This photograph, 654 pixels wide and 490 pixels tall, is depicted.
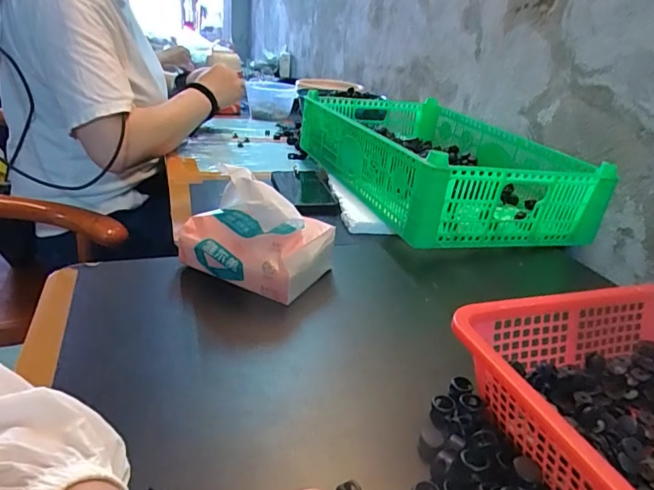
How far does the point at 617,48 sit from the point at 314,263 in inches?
21.17

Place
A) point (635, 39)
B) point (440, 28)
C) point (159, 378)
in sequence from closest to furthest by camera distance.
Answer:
point (159, 378) < point (635, 39) < point (440, 28)

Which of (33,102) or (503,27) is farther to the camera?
(503,27)

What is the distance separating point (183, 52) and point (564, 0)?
4.202ft

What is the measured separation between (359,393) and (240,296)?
6.43 inches

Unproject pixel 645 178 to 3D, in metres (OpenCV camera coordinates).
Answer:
(0.420, -0.088, 0.623)

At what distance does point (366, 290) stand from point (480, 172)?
7.78 inches

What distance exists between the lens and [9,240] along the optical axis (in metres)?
0.90

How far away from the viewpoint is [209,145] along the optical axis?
0.94 metres

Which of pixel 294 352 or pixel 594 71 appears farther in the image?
pixel 594 71

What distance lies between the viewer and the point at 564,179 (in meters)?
0.58

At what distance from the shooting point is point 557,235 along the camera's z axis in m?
0.63

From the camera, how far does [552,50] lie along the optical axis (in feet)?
2.48

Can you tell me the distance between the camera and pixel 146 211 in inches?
37.00

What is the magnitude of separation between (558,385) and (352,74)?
4.891 ft

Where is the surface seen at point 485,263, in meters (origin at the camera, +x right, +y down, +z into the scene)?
(0.192, 0.023, 0.571)

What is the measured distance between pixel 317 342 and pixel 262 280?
0.277 feet

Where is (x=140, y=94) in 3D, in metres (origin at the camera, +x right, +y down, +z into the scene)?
(-0.329, -0.265, 0.832)

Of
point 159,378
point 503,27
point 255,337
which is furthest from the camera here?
point 503,27

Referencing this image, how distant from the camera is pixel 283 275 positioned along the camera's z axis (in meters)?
0.43

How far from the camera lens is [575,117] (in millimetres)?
730

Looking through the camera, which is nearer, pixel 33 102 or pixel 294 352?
pixel 294 352

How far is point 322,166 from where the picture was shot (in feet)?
2.84
